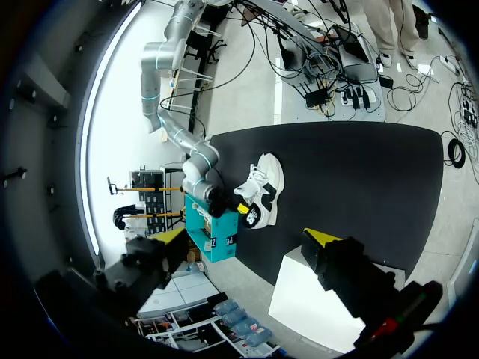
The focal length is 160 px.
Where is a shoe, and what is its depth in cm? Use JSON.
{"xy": [263, 186], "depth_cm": 56.0}
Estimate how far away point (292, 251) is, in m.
0.415
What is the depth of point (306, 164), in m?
0.498
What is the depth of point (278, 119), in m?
1.492
